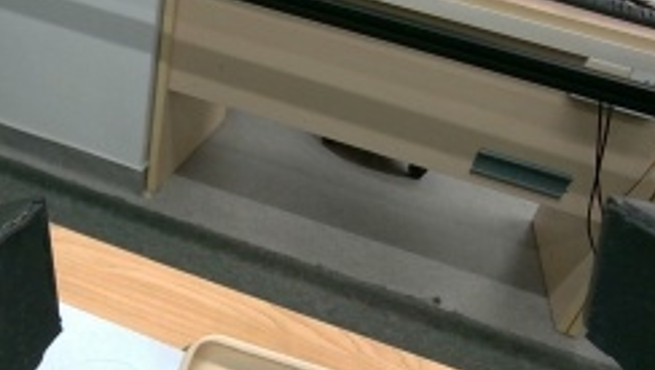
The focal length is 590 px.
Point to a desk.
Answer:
[446,68]

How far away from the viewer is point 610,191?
4.462 feet

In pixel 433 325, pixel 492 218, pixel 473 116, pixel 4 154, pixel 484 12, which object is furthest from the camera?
pixel 492 218

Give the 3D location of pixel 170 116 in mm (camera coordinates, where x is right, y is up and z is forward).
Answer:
(-438, 191, 1588)

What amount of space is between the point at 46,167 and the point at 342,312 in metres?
0.944

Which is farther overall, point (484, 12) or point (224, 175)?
point (224, 175)

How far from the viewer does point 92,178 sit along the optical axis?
1.638 meters

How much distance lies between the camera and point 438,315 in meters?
1.517

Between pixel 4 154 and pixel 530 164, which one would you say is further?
pixel 4 154

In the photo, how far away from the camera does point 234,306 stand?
18.26 inches

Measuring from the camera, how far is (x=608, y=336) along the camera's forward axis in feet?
0.313

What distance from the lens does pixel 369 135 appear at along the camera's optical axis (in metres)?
1.425

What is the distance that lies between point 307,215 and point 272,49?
56.5 cm

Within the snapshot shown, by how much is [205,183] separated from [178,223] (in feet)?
0.764

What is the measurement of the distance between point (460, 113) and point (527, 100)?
0.141 meters

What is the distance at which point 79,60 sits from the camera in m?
1.461

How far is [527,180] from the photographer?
4.567ft

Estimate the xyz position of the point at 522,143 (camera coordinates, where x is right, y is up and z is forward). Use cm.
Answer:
(43.1, 9.3, 135.4)
